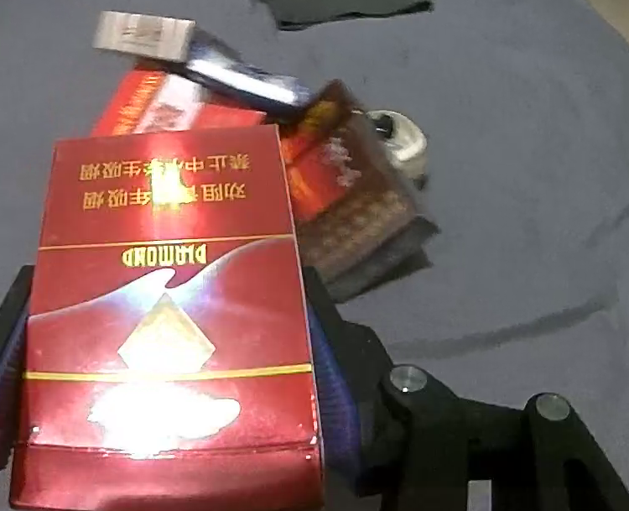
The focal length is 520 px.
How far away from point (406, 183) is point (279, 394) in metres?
0.134

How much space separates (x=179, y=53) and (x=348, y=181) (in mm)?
106

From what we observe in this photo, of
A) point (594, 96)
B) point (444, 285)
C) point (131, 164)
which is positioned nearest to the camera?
point (131, 164)

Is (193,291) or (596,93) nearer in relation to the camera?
(193,291)

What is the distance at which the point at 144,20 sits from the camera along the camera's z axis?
0.236 meters

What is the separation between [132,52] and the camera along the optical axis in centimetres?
23.8

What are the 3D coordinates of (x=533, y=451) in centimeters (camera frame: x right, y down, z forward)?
(3.8, 3.3, 7.7)

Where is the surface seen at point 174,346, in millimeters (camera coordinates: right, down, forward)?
(-26, 18, 97)

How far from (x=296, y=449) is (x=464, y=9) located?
1.299ft

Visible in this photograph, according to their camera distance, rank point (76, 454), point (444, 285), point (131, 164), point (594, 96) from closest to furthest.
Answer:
point (76, 454)
point (131, 164)
point (444, 285)
point (594, 96)

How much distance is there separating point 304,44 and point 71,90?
167 mm

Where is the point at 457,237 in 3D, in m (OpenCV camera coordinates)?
(0.071, -0.006, 0.251)

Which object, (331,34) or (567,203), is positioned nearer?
(567,203)

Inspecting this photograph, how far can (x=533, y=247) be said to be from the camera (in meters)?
0.248

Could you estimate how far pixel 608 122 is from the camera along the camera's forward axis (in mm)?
312

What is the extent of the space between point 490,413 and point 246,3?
38.0 centimetres

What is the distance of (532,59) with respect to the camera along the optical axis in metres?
0.350

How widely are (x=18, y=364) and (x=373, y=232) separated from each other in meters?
0.146

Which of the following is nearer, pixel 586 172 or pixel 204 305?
pixel 204 305

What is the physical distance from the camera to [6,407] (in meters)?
0.078

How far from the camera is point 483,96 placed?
318mm

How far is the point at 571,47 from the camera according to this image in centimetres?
36.7

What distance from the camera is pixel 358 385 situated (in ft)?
0.291
